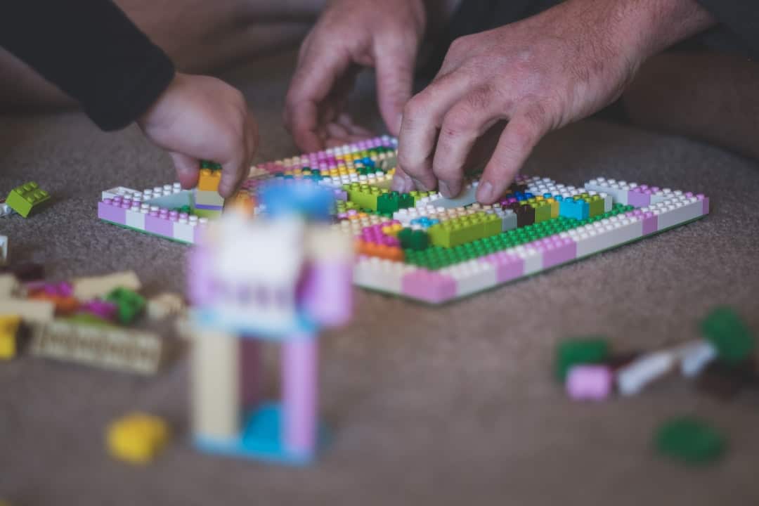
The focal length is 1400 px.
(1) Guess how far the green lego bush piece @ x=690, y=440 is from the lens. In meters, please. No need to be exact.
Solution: 0.55 m.
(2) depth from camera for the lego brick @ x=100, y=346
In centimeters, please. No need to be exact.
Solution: 63 cm.
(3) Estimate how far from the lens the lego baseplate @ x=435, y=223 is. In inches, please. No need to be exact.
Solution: 32 in.
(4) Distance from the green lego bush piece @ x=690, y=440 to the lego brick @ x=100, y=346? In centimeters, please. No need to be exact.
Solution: 26 cm.
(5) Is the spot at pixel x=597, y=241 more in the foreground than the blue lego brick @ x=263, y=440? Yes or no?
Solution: No.
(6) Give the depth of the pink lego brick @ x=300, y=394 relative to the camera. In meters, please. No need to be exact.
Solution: 0.55 m.
